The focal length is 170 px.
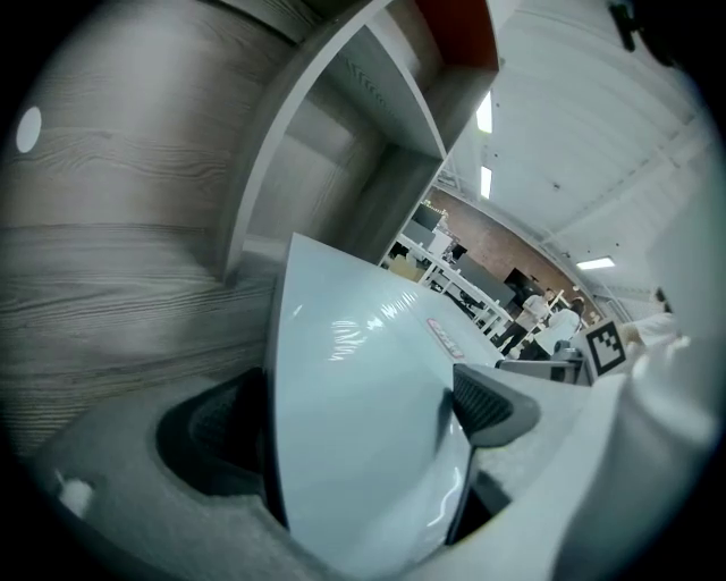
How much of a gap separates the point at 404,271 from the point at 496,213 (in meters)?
3.569

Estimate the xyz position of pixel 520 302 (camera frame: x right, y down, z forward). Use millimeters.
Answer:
(3837, 347, 3288)

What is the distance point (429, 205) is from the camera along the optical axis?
2.195 metres

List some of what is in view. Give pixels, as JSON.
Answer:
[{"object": "board", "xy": [363, 397]}]

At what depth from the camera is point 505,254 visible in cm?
366.6

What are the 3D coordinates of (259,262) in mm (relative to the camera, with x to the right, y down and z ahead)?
(-144, -36, 217)

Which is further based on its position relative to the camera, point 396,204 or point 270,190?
point 396,204

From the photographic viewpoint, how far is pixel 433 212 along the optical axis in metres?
2.136

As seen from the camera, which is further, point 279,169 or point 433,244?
point 433,244

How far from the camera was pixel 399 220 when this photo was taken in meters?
0.301

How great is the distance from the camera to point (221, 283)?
152 millimetres

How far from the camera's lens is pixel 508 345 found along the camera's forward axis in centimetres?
248.7

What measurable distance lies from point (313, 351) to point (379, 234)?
297mm

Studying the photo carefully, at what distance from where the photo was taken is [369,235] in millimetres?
343

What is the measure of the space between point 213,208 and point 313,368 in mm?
258

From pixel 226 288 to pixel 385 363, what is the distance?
17.4 cm

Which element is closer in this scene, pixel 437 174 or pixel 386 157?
pixel 437 174

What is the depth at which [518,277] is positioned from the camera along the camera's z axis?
3.297 meters
